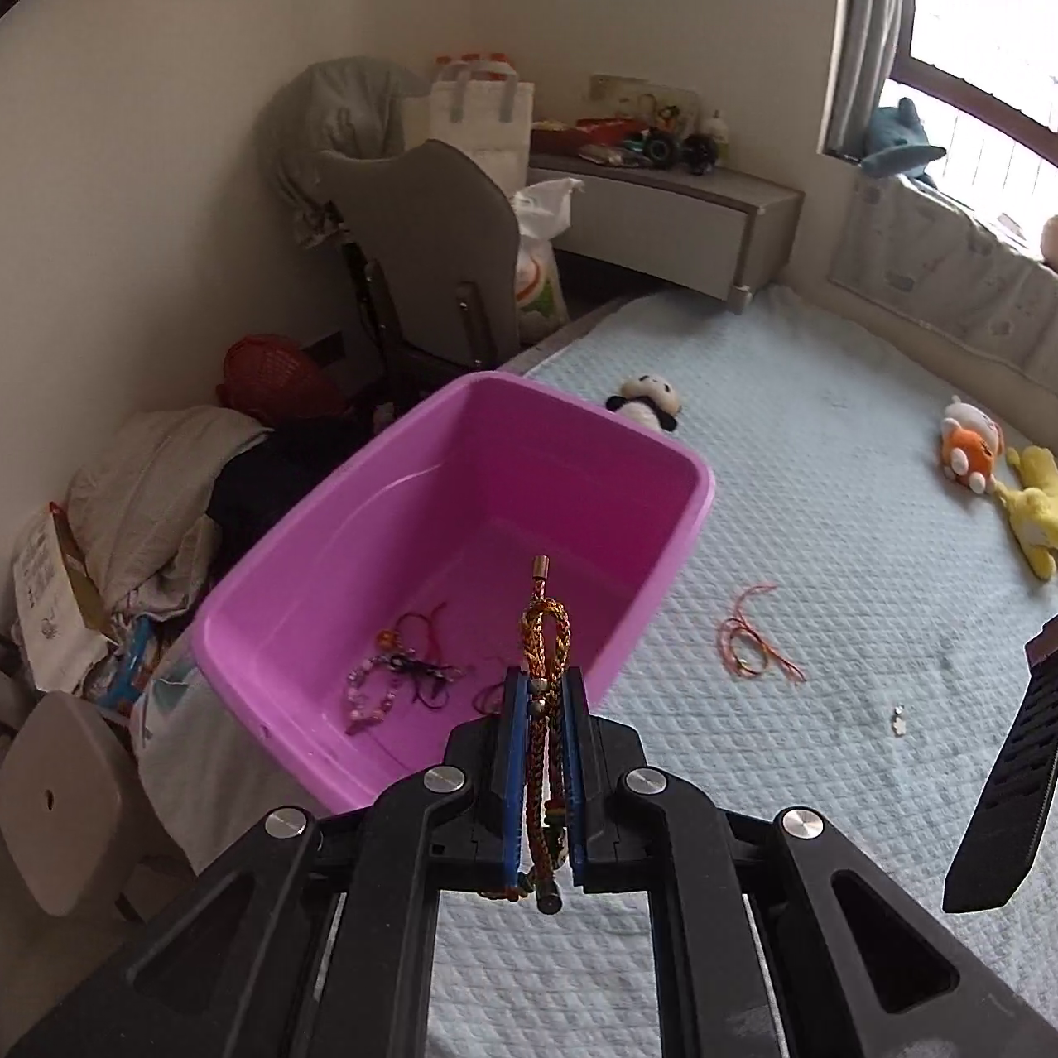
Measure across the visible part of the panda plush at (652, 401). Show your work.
Real span: about 8.9 cm
Edge pixels: (620, 386), (678, 413)
Span in the image = sqrt((678 - 620)^2 + (413 - 386)^2) = 64 px
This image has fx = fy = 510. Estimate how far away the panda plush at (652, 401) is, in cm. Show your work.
Distance = focal length * real span / span in the image = 510 * 8.9 / 64 = 70.9 cm
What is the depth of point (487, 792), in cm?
7.9
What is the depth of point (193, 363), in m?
0.964
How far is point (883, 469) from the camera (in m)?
0.668
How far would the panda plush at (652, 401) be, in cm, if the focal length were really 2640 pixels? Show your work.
Distance = focal length * real span / span in the image = 2640 * 8.9 / 64 = 367.1 cm
